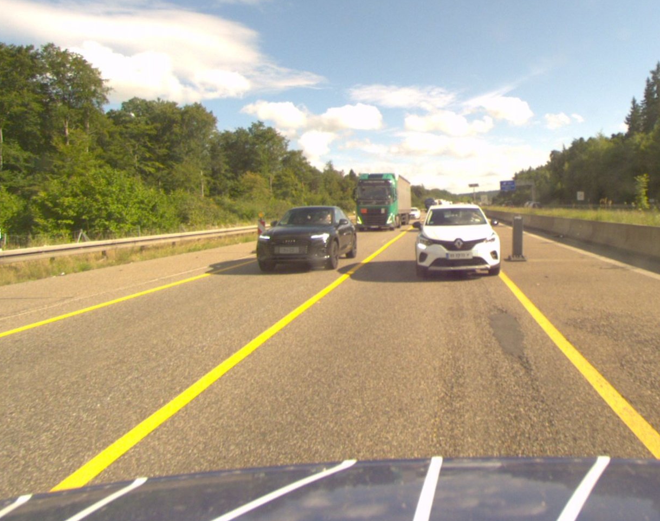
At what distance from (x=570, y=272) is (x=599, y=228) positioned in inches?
282

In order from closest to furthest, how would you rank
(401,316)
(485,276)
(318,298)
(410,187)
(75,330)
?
(401,316)
(75,330)
(318,298)
(485,276)
(410,187)

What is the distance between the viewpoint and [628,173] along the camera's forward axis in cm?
6194

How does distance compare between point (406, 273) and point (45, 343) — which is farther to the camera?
point (406, 273)

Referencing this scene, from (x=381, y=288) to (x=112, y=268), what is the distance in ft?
31.5

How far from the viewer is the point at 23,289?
13100 mm

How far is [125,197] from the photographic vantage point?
3075 centimetres

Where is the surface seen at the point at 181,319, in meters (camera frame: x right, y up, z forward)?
(-2.16, -0.87, 8.55)

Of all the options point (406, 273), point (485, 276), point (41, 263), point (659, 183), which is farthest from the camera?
point (659, 183)

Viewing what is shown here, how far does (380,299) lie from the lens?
8.98 meters

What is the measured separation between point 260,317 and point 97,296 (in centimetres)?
468

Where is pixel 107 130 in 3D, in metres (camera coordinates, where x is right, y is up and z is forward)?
(-30.43, 19.01, 77.95)

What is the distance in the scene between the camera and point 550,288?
8703 mm

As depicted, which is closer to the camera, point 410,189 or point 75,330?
point 75,330

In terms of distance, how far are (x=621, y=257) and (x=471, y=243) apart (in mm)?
6181

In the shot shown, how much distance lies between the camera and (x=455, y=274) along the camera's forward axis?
11426mm

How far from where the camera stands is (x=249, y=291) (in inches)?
430

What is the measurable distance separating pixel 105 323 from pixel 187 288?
3186mm

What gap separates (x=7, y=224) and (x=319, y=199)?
48288mm

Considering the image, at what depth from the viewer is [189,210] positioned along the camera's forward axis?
1509 inches

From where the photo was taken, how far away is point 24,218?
31.9m

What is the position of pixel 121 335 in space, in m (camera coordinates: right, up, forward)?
(-2.68, -0.97, 7.66)

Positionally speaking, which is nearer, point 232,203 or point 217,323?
point 217,323
